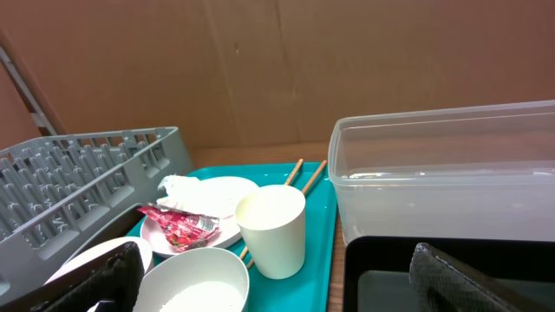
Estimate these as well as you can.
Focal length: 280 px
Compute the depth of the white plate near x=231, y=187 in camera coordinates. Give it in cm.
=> 48.8 centimeters
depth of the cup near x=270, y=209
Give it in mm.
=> 338 millimeters
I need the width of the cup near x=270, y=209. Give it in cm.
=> 6.8 centimeters
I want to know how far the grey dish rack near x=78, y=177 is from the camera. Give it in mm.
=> 628 millimeters
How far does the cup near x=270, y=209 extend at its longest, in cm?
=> 10.2 centimeters
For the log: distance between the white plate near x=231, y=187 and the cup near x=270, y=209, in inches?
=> 6.5 inches
